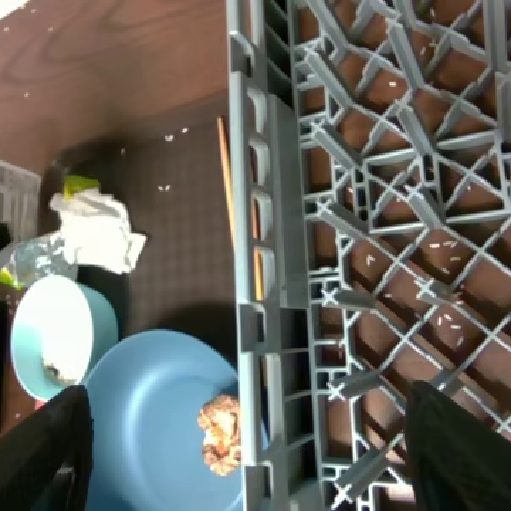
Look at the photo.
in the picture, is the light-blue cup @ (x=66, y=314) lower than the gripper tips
No
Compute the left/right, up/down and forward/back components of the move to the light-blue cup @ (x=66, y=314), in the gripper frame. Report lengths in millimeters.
Left: 195 mm, down: 183 mm, forward: 331 mm
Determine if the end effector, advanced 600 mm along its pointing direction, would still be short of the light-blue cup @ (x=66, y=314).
No
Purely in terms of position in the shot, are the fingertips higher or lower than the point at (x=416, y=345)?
Lower
